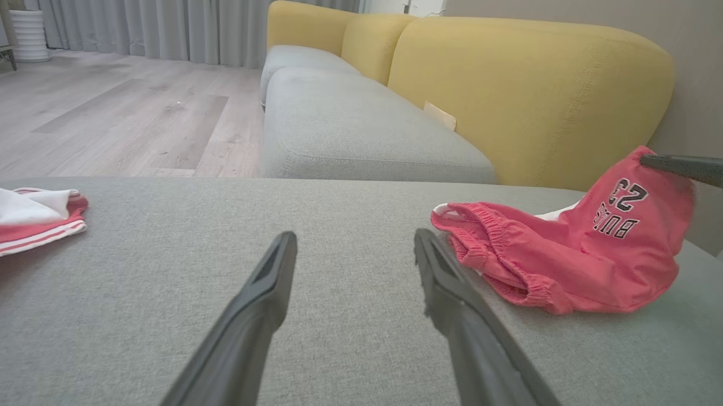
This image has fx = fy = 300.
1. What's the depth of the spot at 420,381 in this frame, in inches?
Looks like 7.8 inches.
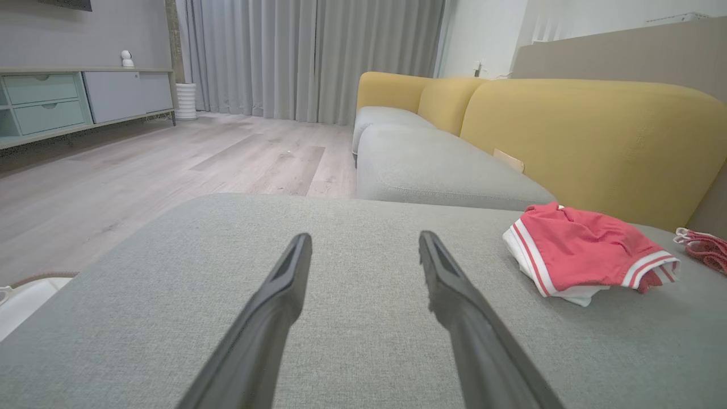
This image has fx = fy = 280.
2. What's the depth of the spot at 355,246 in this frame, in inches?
Looks like 14.4 inches.
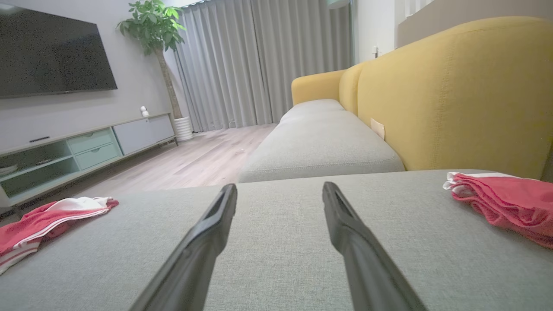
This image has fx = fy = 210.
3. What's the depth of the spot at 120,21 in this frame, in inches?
Looks like 106.8 inches.
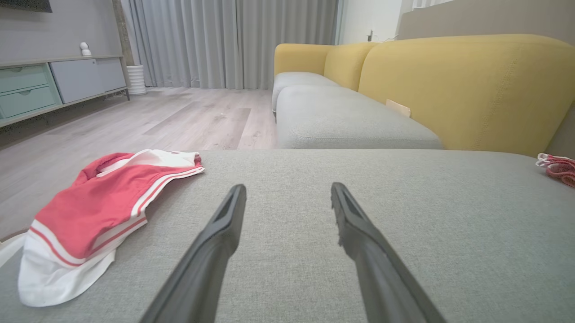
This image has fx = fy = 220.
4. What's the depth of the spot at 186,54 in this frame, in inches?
Looks like 137.3 inches.
